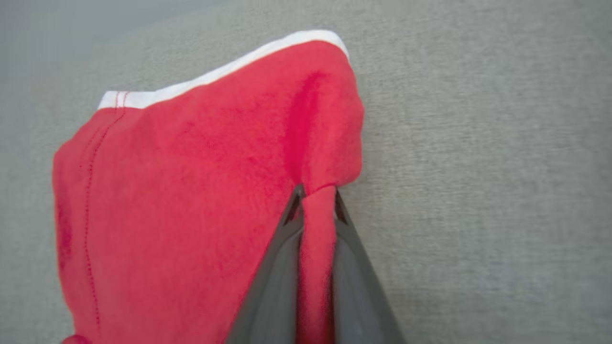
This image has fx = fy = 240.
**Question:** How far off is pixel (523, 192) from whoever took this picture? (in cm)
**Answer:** 11.2

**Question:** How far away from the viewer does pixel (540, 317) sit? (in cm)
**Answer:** 9.7

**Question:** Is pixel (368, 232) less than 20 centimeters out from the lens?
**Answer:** Yep

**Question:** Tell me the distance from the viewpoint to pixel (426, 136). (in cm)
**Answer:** 13.0

